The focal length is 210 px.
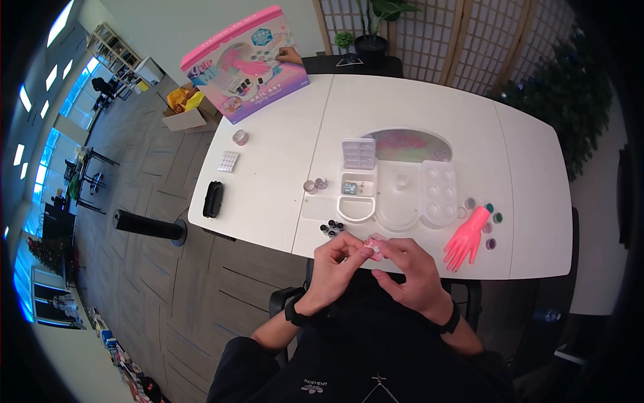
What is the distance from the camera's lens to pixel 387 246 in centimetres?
24.3

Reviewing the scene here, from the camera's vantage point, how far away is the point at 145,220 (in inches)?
70.74

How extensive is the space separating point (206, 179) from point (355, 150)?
49.7 cm

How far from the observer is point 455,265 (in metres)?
0.395

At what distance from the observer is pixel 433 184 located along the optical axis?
0.428 meters

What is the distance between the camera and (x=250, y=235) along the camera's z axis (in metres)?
0.539

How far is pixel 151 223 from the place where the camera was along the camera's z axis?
1.747m

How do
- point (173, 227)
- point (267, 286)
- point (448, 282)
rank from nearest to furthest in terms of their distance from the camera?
point (448, 282) < point (267, 286) < point (173, 227)

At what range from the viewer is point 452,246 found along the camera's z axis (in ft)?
1.347

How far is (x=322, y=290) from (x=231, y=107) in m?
0.612

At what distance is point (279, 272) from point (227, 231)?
0.808 metres

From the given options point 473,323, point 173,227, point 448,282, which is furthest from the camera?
point 173,227

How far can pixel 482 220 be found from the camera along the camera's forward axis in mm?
379

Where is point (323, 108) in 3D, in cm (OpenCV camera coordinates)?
(1.3, -27.6, 60.1)

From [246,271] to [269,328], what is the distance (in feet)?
3.560

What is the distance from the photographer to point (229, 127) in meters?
0.663

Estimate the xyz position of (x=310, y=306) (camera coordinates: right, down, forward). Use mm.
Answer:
(-14, 178, 303)

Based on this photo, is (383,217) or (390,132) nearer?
(390,132)

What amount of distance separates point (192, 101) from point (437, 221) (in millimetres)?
1895

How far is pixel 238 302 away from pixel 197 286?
0.448 m

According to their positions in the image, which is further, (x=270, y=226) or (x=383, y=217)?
(x=270, y=226)

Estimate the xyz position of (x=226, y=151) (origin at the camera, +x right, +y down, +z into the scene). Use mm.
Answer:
(-306, -150, 625)
